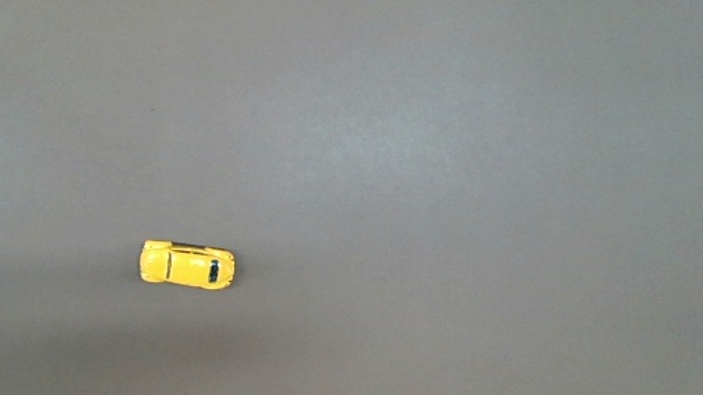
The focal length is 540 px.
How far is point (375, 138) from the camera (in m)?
0.603
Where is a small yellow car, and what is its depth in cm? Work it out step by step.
Position in the image: (187, 264)
Endpoints: (139, 259), (234, 271)
Apparent span = √((234 − 139)² + (271 − 259)²) = 96 px
Physical span ≈ 10.3 cm
Depth = focal length × physical span ÷ apparent span = 540 × 10.3 ÷ 96 = 57.9 cm
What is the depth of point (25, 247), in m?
0.617
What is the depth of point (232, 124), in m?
0.603
